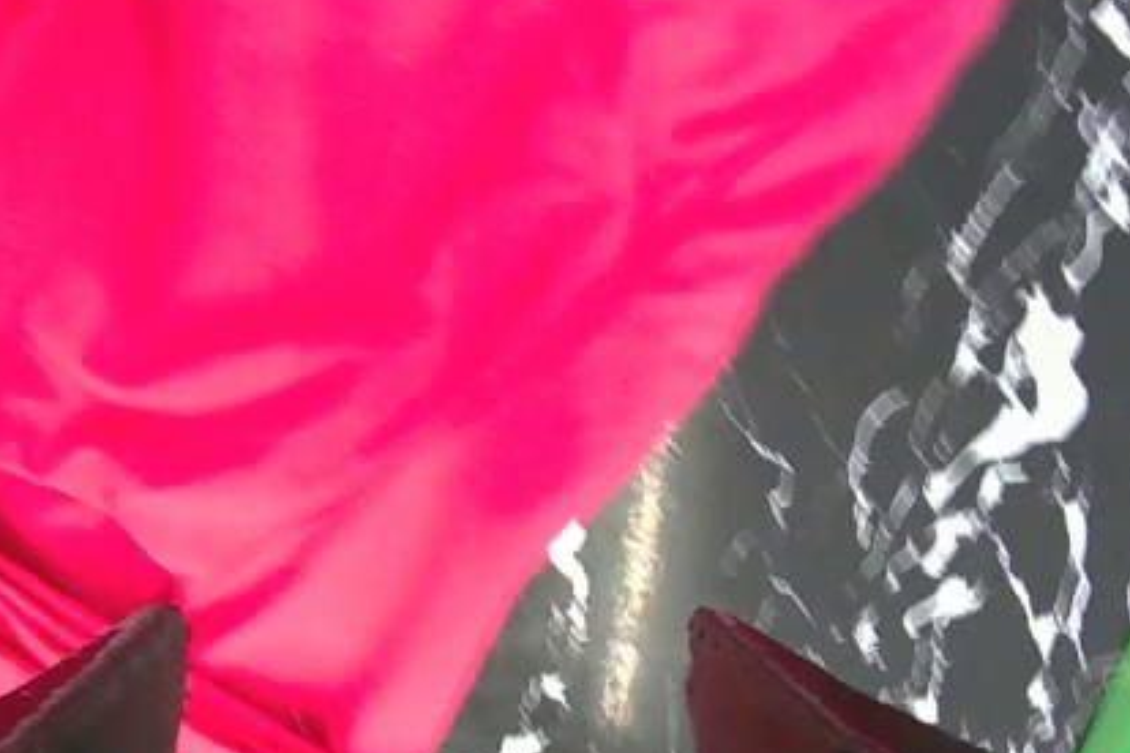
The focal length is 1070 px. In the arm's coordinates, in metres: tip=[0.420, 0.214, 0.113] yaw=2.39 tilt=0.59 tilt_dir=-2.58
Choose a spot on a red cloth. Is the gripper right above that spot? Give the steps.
Red cloth: at (326, 192)
Where the gripper would land: (369, 477)
Offset right in the image ~ -0.007 m
Offset up in the image ~ 0.057 m
Image right, in the arm's axes = (cos(yaw), sin(yaw)) = (cos(2.39), sin(2.39)) = (-0.731, 0.683)
Image up, in the arm's axes = (-sin(yaw), cos(yaw)) = (-0.683, -0.731)
Move = offset right * image right + offset up * image up = -0.007 * (-0.731, 0.683) + 0.057 * (-0.683, -0.731) = (-0.034, -0.046) m
Target = tip + move = (0.420, 0.214) + (-0.034, -0.046) = (0.386, 0.168) m
Distance to move = sqrt((-0.034)**2 + (-0.046)**2) = 0.057 m
Lined up (within 0.02 m)? 0.057 >= 0.02, so no
